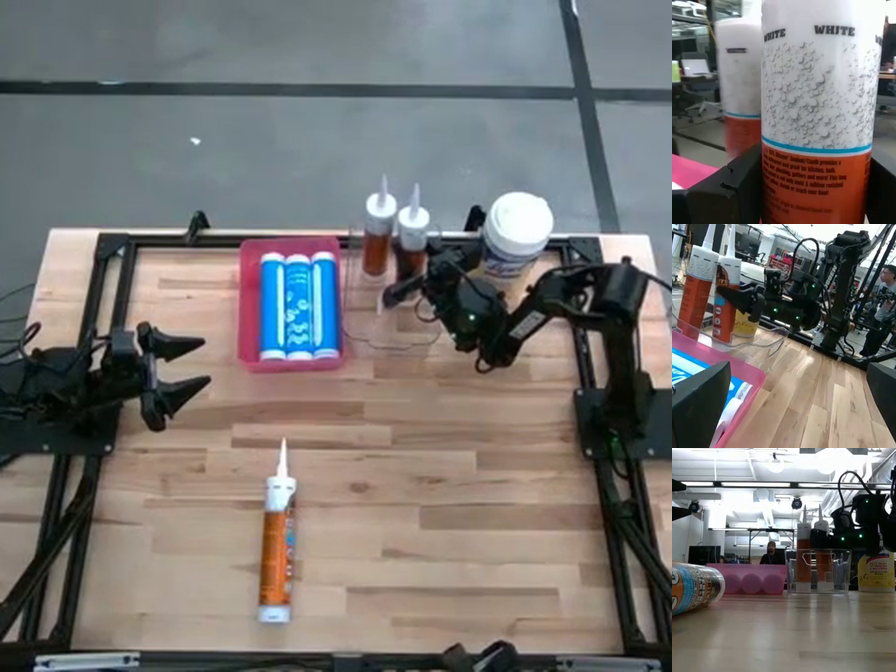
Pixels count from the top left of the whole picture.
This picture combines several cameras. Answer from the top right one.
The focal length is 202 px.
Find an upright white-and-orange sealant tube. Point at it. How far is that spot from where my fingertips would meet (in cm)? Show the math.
Where the fingertips would meet: pixel (812, 146), depth ≈ 10.9 cm
Upright white-and-orange sealant tube: pixel (817, 112), depth ≈ 6.5 cm
Ahead = object depth - fingertip depth = 6.5 - 10.9 = -4.4 cm
Right of the fingertips ≈ -0.3 cm
Down from the fingertips ≈ -1.8 cm
Distance = sqrt(ahead^2 + right^2 + down^2) = sqrt((-4.4)^2 + (-0.3)^2 + (-1.8)^2) = 4.8 cm
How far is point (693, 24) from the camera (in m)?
3.703
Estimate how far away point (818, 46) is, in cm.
6.4
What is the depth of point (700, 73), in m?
2.538
